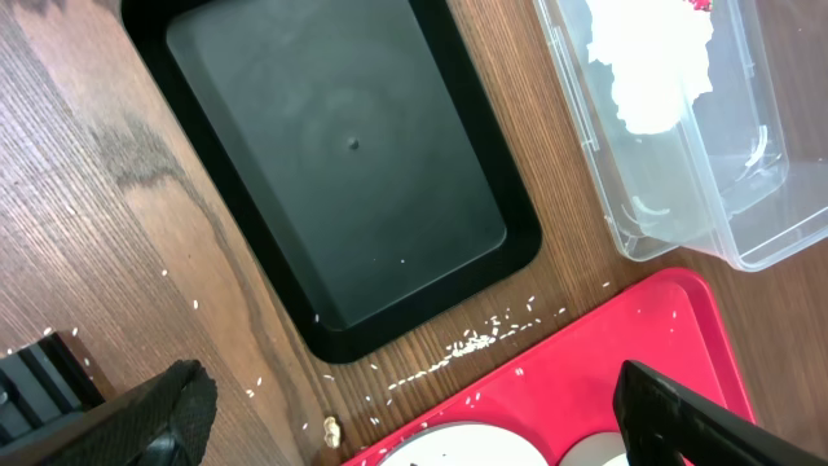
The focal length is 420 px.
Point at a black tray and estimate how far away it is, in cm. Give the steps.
Position in the image: (324, 91)
Edge pixels: (220, 191), (467, 53)
Size in pixels = sqrt((467 - 220)^2 + (191 - 53)^2) = 283 px
True size ≈ 20.7 cm
Distance = focal length * true size / size in pixels = 420 * 20.7 / 283 = 30.7 cm
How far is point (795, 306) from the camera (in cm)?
42.7
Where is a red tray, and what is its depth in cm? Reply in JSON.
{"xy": [656, 328], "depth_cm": 39.0}
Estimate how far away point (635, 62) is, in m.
0.29
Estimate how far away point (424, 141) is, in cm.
32.2
